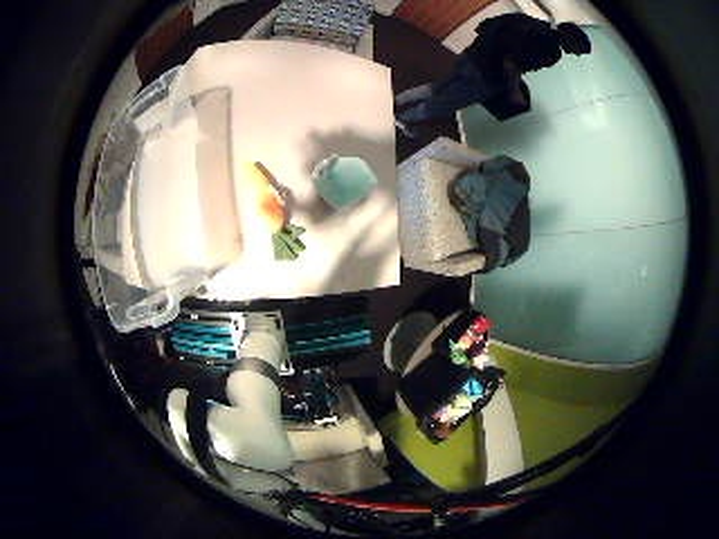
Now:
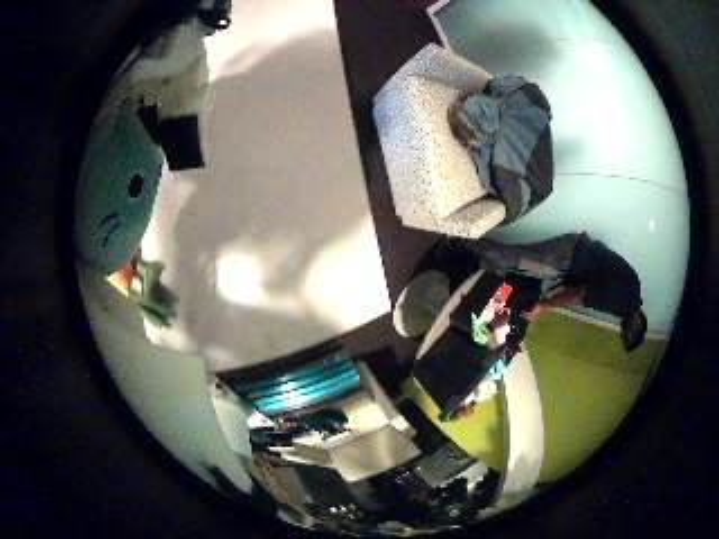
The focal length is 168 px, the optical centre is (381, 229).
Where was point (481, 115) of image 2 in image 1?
[471, 189]
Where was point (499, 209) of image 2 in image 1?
[481, 259]
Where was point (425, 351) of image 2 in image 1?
[408, 372]
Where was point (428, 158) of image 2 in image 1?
[429, 218]
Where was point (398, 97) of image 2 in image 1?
[412, 174]
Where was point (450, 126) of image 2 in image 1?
[448, 196]
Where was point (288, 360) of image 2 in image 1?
[336, 309]
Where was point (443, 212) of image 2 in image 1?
[437, 257]
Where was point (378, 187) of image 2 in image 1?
hidden
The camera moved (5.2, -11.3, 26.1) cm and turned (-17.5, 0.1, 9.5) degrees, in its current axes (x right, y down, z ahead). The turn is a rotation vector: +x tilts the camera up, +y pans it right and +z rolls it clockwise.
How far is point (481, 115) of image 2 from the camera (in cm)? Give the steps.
Same point in image 1: (471, 189)
Lens distortion: too large to triangulate
Depth by eye: about 59.3 cm
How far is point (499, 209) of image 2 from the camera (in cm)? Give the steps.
Same point in image 1: (481, 259)
Lens distortion: too large to triangulate
Depth by eye: about 68.4 cm
